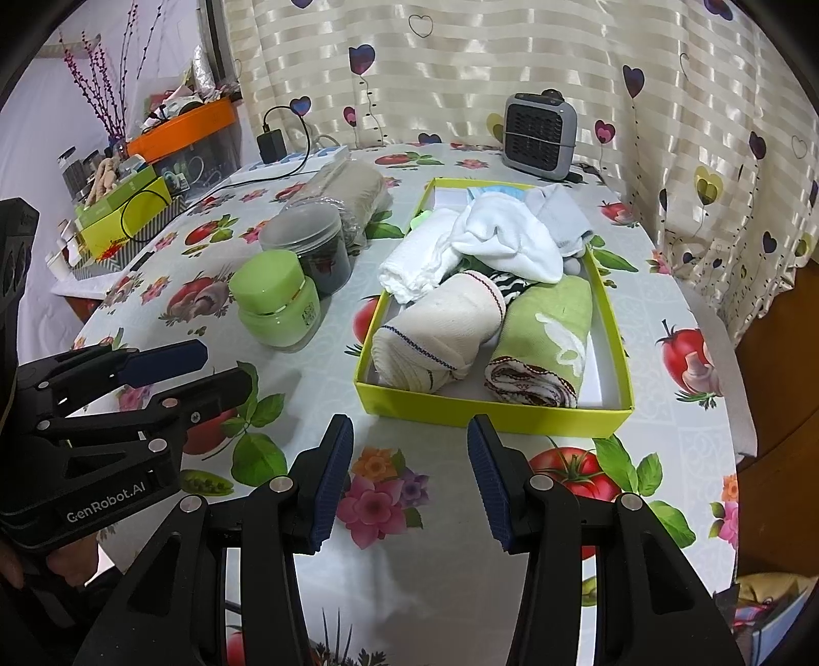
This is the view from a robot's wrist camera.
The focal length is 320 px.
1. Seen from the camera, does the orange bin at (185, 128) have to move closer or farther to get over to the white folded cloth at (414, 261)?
closer
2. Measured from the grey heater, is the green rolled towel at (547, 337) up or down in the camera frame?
down
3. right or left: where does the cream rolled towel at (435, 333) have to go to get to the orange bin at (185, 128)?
left
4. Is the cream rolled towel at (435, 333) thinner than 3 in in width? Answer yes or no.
yes
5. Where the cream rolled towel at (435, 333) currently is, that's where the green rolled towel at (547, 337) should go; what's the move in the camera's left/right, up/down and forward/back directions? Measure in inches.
left 2.5 in; up 0.1 in; back 0.1 in
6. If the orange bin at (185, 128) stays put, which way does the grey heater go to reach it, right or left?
left
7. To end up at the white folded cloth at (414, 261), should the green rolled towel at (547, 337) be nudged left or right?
left
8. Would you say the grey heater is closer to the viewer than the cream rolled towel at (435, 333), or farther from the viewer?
farther
